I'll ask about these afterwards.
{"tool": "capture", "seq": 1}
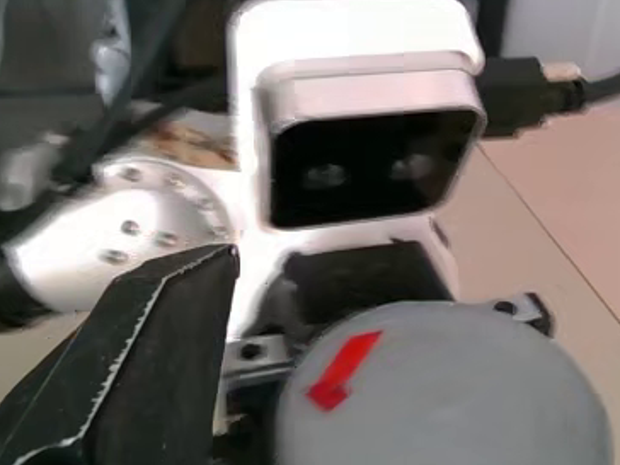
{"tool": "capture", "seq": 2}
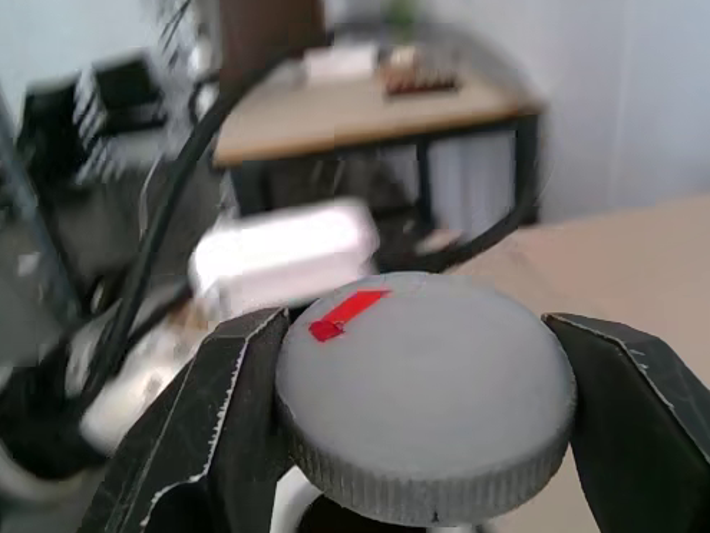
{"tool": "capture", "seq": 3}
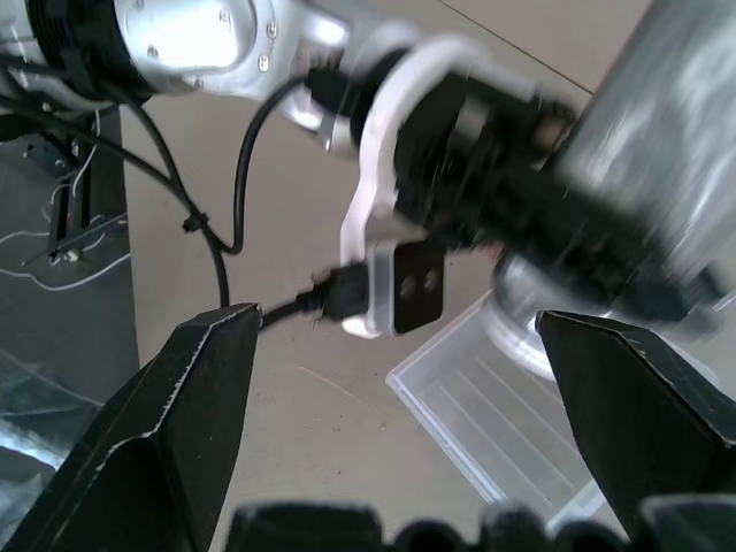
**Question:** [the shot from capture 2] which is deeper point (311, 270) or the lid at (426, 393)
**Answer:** Point (311, 270).

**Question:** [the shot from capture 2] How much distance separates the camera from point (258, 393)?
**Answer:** 8.2 cm.

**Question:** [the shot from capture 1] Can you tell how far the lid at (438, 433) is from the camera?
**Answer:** 9.7 cm.

